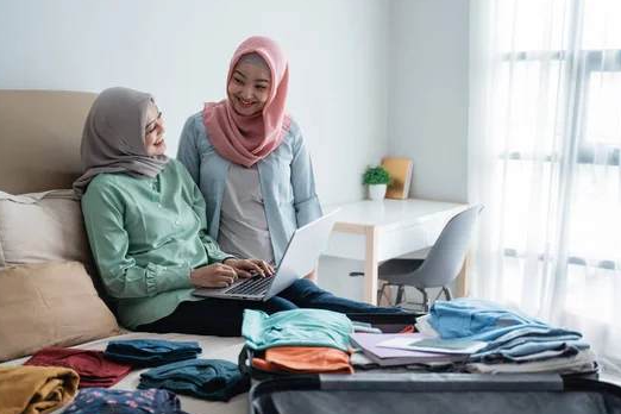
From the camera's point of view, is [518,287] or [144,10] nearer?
[144,10]

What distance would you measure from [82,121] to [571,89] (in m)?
2.17

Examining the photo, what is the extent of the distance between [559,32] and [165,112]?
182cm

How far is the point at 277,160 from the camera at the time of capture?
2.74 m

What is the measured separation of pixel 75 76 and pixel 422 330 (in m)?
1.43

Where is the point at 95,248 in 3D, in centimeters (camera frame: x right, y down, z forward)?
(-59, 11, 218)

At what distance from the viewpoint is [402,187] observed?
160 inches

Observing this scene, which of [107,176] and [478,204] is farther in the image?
[478,204]

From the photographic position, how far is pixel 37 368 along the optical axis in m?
1.65

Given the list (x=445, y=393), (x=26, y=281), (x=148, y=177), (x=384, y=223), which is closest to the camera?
(x=445, y=393)

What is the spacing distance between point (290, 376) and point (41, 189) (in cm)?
109

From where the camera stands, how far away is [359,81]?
3.93 metres

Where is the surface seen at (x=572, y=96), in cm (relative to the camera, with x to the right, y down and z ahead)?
(116, -49, 352)

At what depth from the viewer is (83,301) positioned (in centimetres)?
206

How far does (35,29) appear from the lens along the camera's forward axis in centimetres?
240

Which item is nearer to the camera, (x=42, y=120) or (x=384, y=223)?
(x=42, y=120)

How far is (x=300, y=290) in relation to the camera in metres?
2.45

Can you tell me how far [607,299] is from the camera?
3.54m

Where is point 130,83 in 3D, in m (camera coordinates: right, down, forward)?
(-0.62, -0.42, 2.73)

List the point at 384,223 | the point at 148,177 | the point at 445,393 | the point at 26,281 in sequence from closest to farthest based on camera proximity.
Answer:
the point at 445,393 < the point at 26,281 < the point at 148,177 < the point at 384,223

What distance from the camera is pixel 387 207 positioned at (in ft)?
12.4

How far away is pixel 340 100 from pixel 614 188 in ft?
4.27

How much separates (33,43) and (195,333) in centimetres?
101
